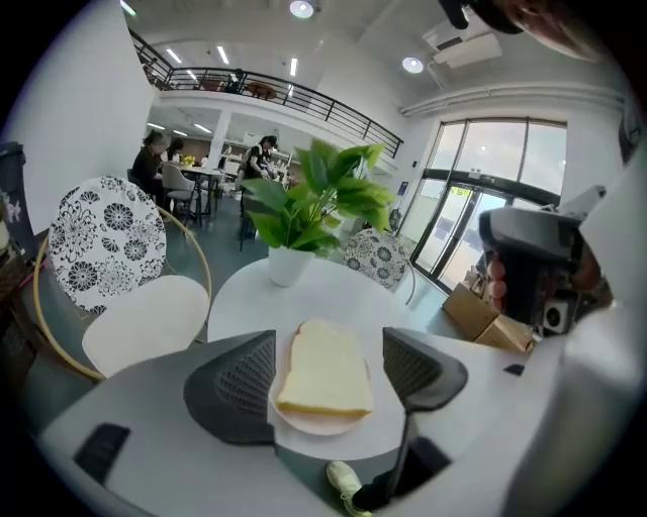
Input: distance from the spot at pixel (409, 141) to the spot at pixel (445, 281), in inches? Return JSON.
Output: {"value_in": 170.0}
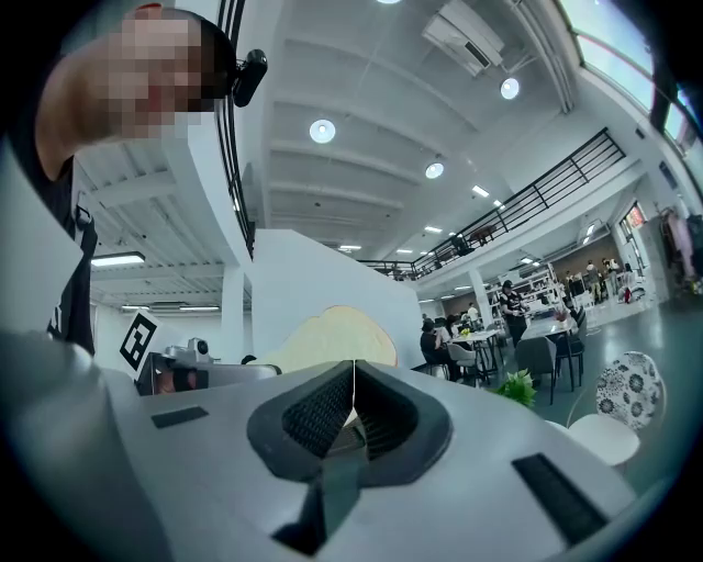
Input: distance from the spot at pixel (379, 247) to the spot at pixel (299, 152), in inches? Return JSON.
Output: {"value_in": 227.3}
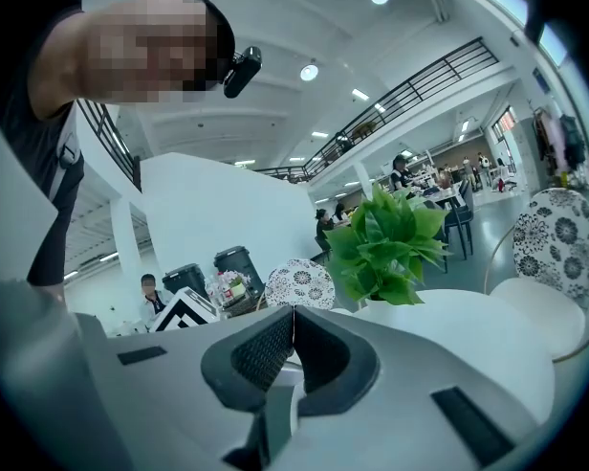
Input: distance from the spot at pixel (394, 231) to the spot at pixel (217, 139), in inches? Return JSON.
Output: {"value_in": 275.3}
